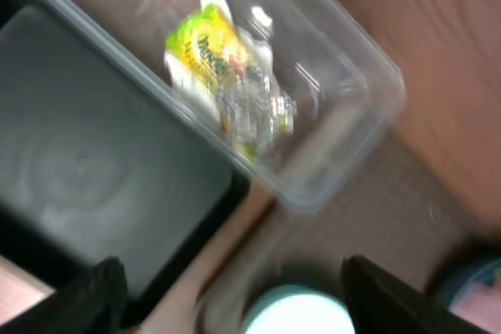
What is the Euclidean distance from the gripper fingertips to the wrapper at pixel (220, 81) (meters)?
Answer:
The gap is 0.222 meters.
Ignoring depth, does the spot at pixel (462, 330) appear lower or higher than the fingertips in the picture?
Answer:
The spot at pixel (462, 330) is lower in the picture.
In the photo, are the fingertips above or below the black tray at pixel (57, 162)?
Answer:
In the photo, the fingertips are below the black tray at pixel (57, 162).
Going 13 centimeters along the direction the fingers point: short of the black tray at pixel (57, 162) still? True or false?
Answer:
true
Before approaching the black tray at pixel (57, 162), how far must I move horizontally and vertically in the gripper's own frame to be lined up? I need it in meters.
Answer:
Shift 0.159 meters to the left and 0.052 meters down.
